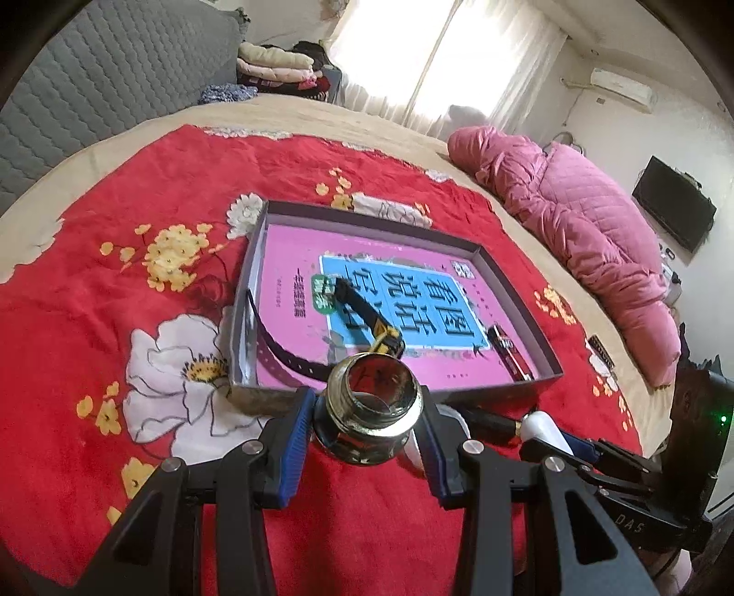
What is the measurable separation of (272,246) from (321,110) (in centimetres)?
124.2

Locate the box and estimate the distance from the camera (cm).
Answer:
(504,286), 33.6 cm

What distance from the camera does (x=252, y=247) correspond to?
22.6cm

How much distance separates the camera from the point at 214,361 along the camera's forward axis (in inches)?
6.62

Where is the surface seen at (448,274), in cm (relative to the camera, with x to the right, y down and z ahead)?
(10.9, -5.9, 34.7)

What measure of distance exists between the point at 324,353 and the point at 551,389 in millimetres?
260

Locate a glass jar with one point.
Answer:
[367, 408]

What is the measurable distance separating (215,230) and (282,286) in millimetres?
115

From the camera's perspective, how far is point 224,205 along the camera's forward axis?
28.7 cm

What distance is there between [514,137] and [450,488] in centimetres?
121.6

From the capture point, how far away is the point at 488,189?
0.908 m

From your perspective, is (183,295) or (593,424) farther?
(593,424)

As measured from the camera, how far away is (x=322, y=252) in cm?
29.1

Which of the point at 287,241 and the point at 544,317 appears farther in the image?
the point at 544,317

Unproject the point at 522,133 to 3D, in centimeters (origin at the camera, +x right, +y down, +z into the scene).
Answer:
(180.2, -212.9, 229.7)

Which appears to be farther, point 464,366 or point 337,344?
point 464,366

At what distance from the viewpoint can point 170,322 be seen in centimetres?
17.2

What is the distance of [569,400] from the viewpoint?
0.263 m

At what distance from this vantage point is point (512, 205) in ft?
2.554
